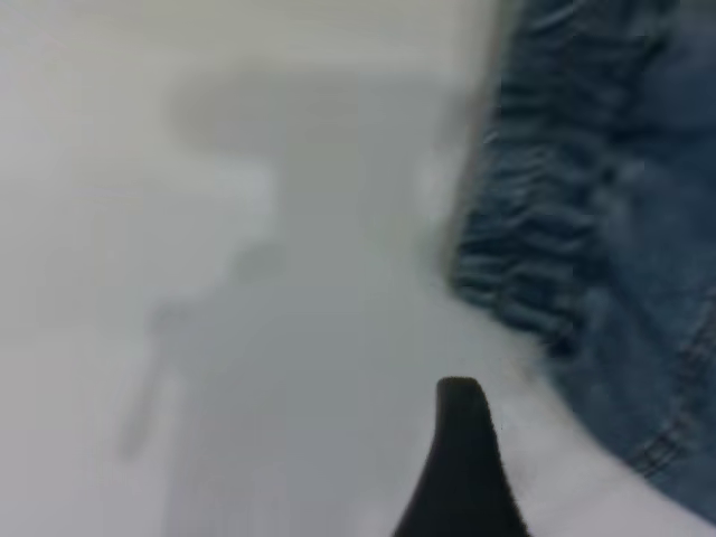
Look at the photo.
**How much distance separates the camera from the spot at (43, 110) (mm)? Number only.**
235

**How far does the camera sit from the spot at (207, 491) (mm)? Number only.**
256

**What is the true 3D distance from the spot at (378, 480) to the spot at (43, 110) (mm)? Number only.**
181

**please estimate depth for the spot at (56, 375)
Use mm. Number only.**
251

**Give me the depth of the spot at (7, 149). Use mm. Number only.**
238

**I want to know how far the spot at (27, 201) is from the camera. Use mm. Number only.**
240

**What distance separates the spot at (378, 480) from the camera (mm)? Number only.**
269

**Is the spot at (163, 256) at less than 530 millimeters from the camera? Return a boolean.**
true

